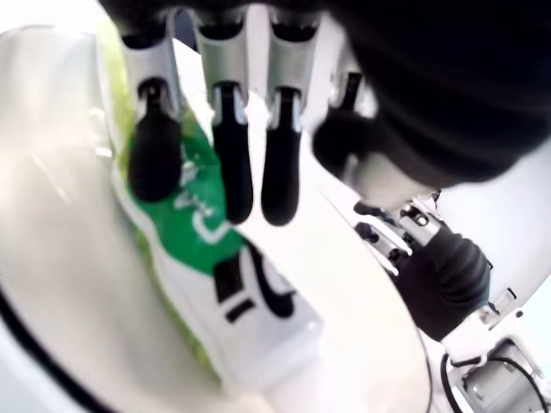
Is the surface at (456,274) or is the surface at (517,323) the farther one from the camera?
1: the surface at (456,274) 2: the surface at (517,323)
1
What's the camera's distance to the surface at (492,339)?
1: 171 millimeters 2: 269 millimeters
1
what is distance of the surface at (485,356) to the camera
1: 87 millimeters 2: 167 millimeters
2
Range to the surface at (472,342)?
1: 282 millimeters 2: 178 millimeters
2
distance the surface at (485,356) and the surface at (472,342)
14 millimeters.
